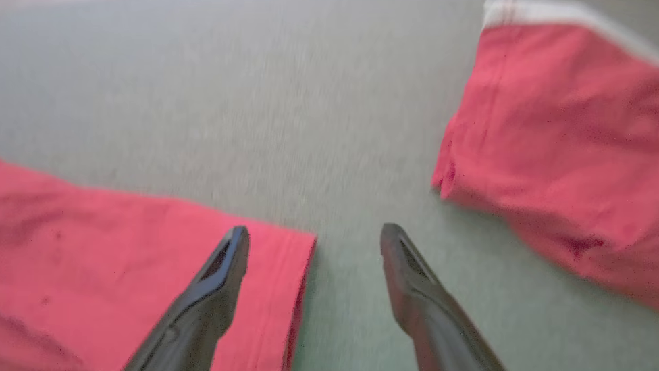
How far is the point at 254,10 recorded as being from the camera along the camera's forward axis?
370 mm

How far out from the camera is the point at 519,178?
0.664 ft

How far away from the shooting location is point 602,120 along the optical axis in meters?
0.205

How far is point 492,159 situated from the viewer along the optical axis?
0.672 feet

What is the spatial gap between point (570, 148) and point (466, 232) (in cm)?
7.9

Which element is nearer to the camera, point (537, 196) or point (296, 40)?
point (537, 196)

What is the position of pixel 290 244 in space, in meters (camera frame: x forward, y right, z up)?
(0.192, -0.023, -0.034)

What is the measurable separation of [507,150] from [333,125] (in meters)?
0.118

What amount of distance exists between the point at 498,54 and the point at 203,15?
30.8cm

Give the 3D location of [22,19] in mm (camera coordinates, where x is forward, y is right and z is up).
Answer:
(429, -421, 229)

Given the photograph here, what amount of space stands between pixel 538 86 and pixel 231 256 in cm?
20.7

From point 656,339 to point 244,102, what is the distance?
0.305m

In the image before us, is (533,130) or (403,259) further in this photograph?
(533,130)

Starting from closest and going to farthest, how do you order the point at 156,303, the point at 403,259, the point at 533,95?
the point at 403,259 < the point at 156,303 < the point at 533,95

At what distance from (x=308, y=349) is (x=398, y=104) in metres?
0.188

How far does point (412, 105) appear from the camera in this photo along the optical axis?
26.4cm

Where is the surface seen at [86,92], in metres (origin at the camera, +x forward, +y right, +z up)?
(0.301, -0.228, 0.087)

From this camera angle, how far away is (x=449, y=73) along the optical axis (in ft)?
0.933

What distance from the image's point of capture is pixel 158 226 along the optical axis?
0.202 m

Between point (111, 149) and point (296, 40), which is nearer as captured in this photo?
point (111, 149)

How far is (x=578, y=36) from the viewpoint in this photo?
218 mm

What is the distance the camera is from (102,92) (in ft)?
0.976

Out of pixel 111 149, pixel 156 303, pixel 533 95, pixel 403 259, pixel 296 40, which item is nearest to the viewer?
pixel 403 259
